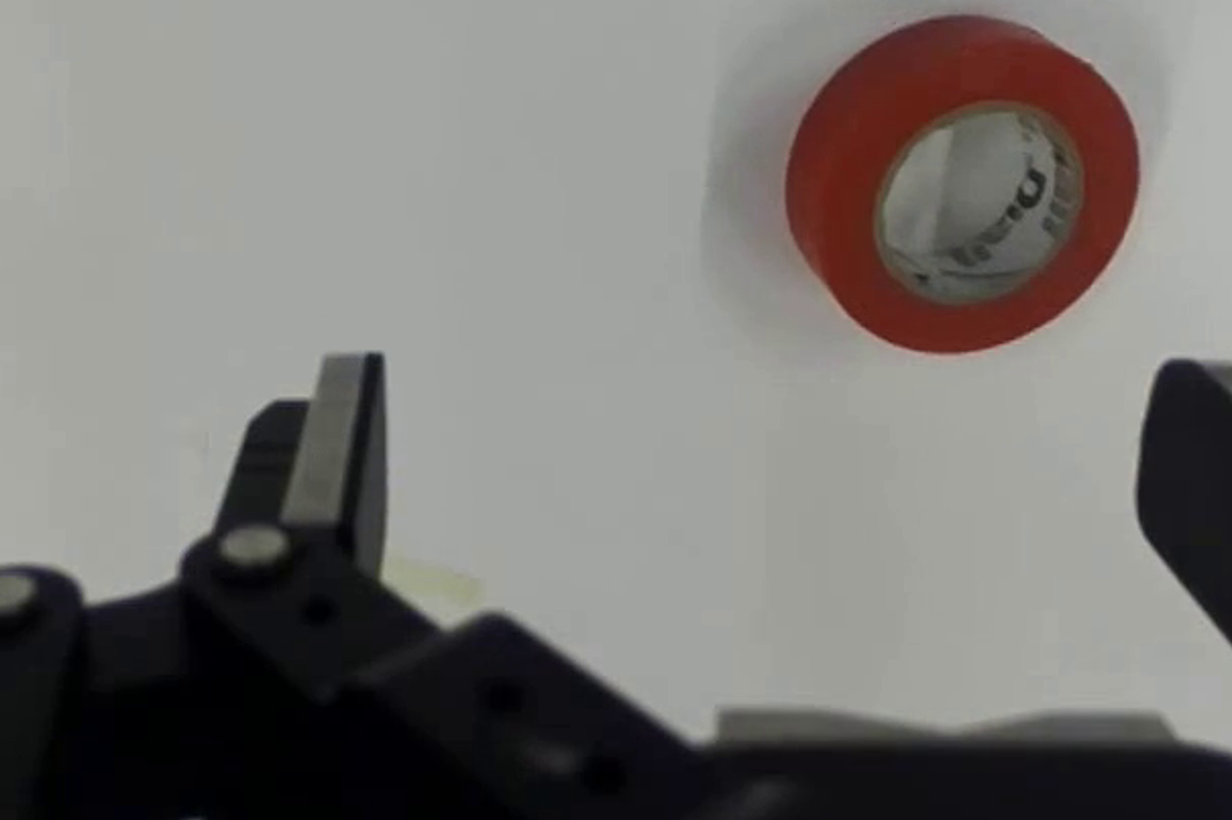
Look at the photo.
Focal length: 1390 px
Operator: Does dragging the red tape roll leftward take it away from the middle of the image?
Robot: no
Operator: Which border of the frame, right or left, lies furthest from the red tape roll?
Robot: left
